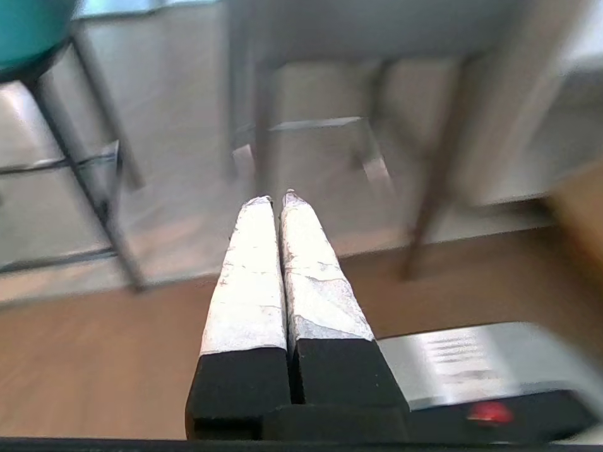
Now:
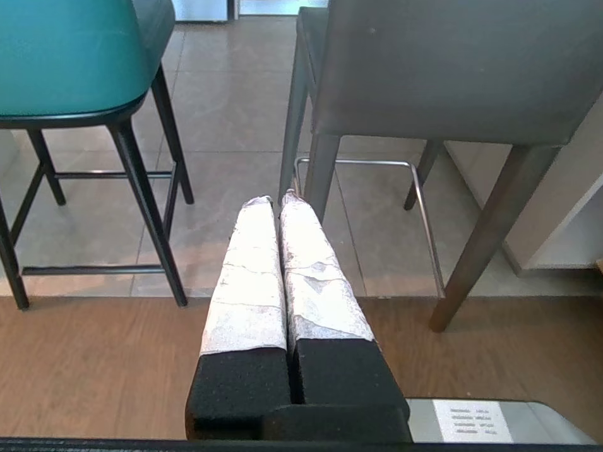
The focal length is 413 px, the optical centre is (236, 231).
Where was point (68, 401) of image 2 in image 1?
[22, 411]
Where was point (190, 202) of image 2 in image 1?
[141, 187]
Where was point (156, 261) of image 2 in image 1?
[107, 249]
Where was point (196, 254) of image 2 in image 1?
[152, 237]
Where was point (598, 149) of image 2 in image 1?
[536, 69]
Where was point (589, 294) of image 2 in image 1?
[545, 224]
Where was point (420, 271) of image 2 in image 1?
[384, 226]
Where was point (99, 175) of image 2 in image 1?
[33, 169]
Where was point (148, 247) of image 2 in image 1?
[96, 237]
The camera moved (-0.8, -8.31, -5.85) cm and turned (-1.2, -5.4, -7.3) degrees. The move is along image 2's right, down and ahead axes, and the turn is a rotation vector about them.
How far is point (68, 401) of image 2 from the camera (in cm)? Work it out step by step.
Match in image 1: (22, 411)
Lens distortion: small
Without the rotation = (22, 411) rotated by (1.2, 5.4, 7.3) degrees = (51, 368)
Disparity in y = 368 - 401 = -33 px
Pixels from centre = 368 - 231 = 137 px
Depth = (focal length * move down - pixels from centre * move ahead) / disparity = (413 * (-8.31) - 137 * (-5.85)) / (-33) = (-3432.03 - (-801.45)) / (-33) = -2630.58 / (-33) = 79.7 cm
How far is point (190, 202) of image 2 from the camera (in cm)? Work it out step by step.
Match in image 1: (141, 187)
Lens distortion: small
Without the rotation = (141, 187) rotated by (1.2, 5.4, 7.3) degrees = (188, 170)
Disparity in y = 170 - 202 = -32 px
Pixels from centre = 170 - 231 = -61 px
Depth = (focal length * move down - pixels from centre * move ahead) / disparity = (413 * (-8.31) - (-61) * (-5.85)) / (-32) = (-3432.03 - 356.85) / (-32) = -3788.88 / (-32) = 118.4 cm
